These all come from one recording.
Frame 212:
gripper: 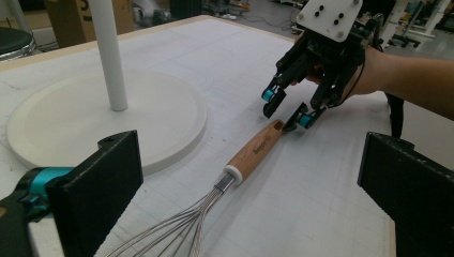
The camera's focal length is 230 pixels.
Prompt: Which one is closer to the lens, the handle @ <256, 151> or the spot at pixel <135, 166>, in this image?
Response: spot at pixel <135, 166>

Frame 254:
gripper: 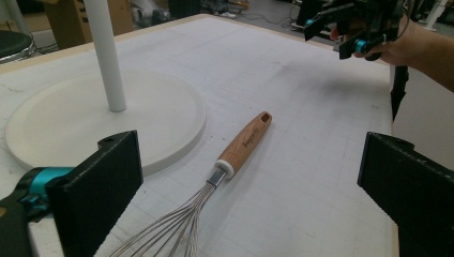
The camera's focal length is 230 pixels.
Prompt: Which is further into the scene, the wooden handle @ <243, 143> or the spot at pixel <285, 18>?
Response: spot at pixel <285, 18>

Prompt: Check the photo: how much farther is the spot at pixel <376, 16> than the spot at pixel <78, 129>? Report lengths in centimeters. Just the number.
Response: 9.5

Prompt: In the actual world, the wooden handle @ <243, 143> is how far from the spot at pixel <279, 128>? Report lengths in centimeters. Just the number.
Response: 8.5

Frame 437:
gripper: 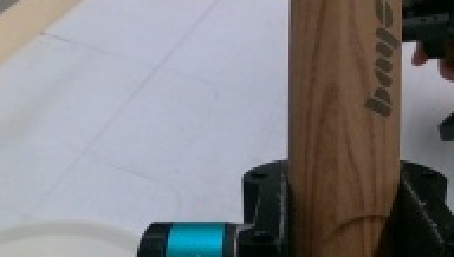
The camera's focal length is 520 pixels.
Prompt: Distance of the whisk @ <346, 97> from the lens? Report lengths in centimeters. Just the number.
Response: 9.1

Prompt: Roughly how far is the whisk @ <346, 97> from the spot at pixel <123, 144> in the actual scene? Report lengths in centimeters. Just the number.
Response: 37.8

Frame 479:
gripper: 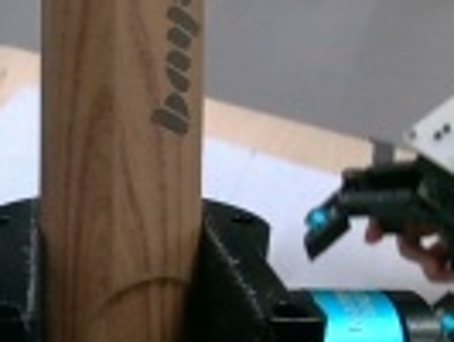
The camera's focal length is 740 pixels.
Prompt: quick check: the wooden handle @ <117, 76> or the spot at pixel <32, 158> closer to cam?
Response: wooden handle @ <117, 76>

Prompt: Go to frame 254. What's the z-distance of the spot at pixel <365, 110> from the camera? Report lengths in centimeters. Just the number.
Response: 36.5

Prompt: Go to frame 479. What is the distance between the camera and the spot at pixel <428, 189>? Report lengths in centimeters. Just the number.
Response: 54.2

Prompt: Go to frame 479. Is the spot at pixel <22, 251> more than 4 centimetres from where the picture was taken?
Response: yes

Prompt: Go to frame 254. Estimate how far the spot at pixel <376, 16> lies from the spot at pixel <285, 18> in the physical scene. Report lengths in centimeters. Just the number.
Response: 349.7

